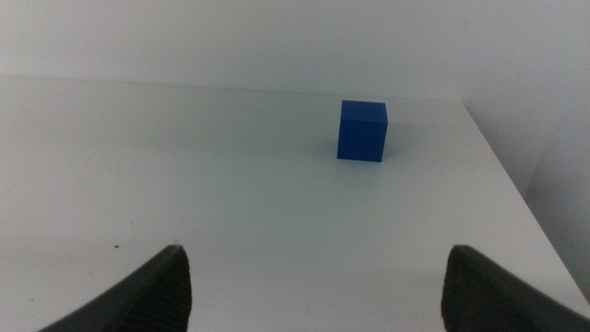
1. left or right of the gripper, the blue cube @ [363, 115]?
Right.
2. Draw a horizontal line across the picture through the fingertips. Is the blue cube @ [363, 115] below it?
No.
